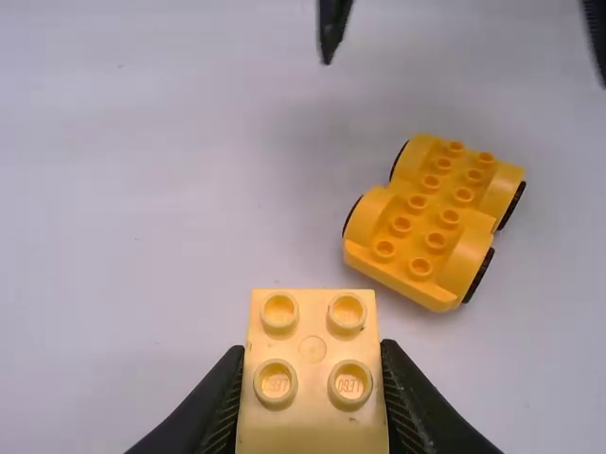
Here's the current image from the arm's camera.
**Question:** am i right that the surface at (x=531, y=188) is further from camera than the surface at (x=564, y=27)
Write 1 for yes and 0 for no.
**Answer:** 0

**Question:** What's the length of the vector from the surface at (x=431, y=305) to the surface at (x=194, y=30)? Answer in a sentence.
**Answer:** Taking depth into account, the surface at (x=431, y=305) and the surface at (x=194, y=30) are 33.0 centimeters apart.

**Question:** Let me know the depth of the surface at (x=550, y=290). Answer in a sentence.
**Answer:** The surface at (x=550, y=290) lies at roughly 16.7 centimeters from the camera.

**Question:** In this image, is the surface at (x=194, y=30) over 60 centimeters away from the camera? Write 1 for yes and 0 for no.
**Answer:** 0

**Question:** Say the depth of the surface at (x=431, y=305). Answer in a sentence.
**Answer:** Looking through the camera, the surface at (x=431, y=305) is about 14.8 centimeters away.

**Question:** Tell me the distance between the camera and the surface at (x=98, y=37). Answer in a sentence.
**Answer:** The camera's distance to the surface at (x=98, y=37) comes out to 33.5 centimeters.

